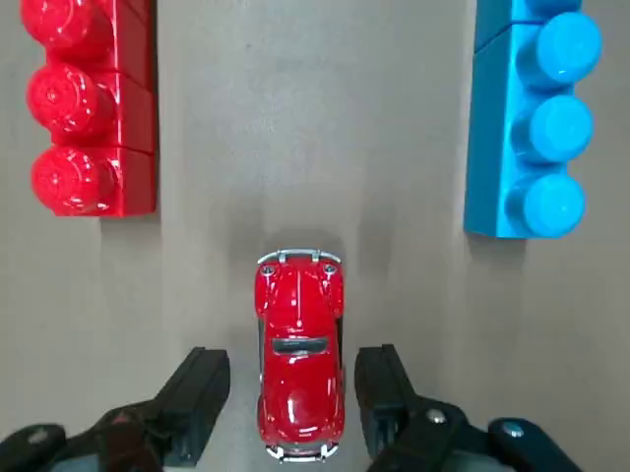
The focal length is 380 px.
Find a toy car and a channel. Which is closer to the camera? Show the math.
Toy car: pixel (300, 295), depth ≈ 18.0 cm
Channel: pixel (315, 129), depth ≈ 20.1 cm
Comparison: 18.0 < 20.1
Answer: toy car
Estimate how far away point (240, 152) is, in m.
0.201
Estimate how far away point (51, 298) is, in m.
0.204
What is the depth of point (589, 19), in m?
0.148
